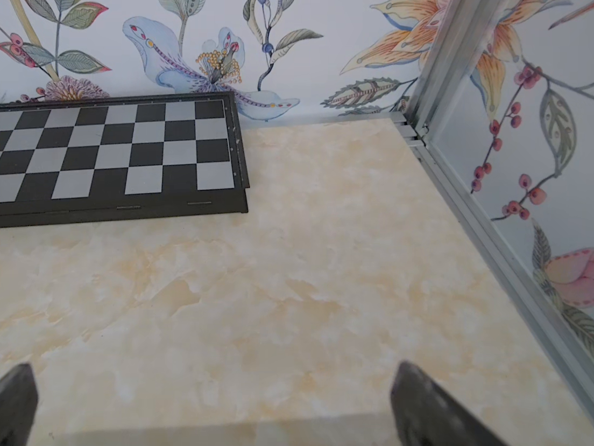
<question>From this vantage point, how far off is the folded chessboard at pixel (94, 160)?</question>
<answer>34.5 cm.</answer>
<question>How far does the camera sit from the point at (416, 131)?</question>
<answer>54.1 cm.</answer>
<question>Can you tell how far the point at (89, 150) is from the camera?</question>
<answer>35.2 cm.</answer>
